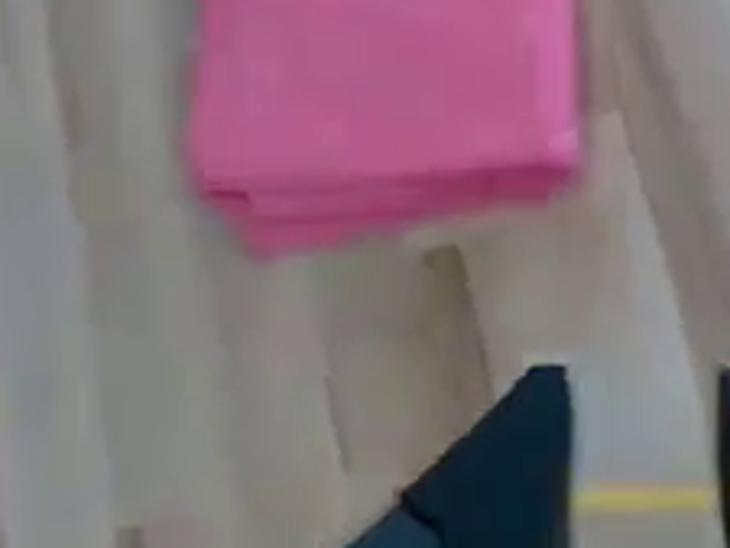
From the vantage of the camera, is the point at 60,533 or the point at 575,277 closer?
the point at 575,277

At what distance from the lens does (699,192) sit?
0.348 metres

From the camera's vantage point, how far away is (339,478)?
0.377m

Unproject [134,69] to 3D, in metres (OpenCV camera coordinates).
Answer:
(-0.090, -0.082, 0.442)

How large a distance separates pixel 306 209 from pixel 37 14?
0.158m

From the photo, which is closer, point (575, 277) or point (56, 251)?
point (575, 277)

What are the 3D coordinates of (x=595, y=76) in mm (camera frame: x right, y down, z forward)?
(83, -71, 370)

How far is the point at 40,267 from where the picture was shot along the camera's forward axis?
43.9 cm

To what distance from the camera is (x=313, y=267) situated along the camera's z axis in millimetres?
396

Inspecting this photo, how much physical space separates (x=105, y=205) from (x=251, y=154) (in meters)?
0.071

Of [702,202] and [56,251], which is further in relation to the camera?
[56,251]

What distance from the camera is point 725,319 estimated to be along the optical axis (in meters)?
0.337

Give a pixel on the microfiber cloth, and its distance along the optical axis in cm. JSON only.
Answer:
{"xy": [381, 11], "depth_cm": 39.1}

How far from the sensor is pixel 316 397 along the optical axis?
0.386m

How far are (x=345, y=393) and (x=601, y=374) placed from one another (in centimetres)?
9.2

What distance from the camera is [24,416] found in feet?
1.405

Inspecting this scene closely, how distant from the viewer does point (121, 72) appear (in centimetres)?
44.4

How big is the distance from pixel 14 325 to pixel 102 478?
0.239 ft
